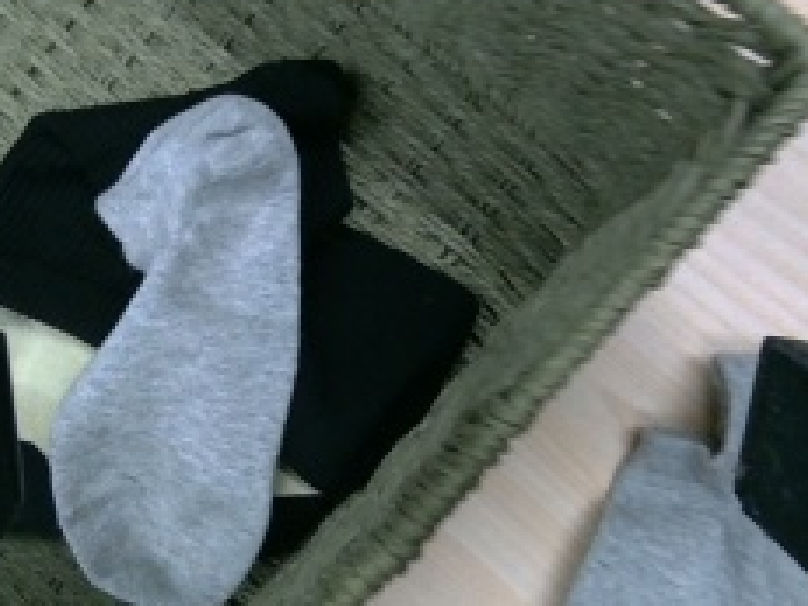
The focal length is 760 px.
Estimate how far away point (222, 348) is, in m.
0.22
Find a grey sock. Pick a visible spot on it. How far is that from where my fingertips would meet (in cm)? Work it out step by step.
Where the fingertips would meet: at (366, 355), depth ≈ 11.2 cm
Grey sock: at (166, 439), depth ≈ 22.7 cm
Forward = object depth − fingertip depth = 22.7 − 11.2 = 11.5 cm
Right of the fingertips ≈ -5.1 cm
Down from the fingertips ≈ 3.2 cm
Total distance = √(forward² + right² + down²) = √(11.5² + (-5.1)² + 3.2²) = 13.0 cm
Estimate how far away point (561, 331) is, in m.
0.14
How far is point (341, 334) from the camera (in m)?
0.23
